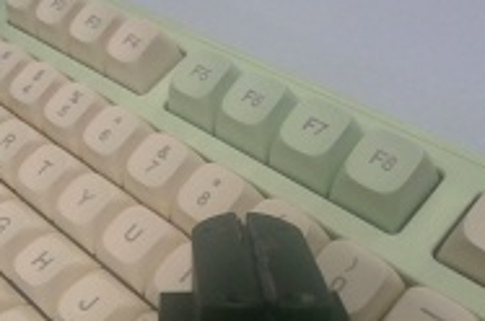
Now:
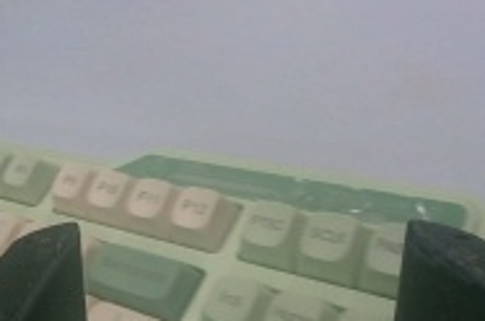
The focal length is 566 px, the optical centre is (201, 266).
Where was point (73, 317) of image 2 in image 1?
on the gripper
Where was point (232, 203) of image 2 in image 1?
out of view
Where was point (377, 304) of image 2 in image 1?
out of view
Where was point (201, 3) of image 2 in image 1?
out of view
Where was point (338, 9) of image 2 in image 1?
out of view
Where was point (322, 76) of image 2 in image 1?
out of view
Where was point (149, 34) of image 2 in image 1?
out of view
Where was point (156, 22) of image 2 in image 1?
out of view
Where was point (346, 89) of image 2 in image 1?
out of view
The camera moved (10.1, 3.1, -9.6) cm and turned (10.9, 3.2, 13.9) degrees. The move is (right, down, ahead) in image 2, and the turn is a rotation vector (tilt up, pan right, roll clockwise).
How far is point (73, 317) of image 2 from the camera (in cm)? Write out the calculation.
Same point in image 1: it moves with the camera, so can't triangulate
Depth by eye ≈ 9.6 cm
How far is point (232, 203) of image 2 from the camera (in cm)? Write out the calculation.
Same point in image 1: out of view, so can't triangulate
Depth by eye ≈ 17.9 cm
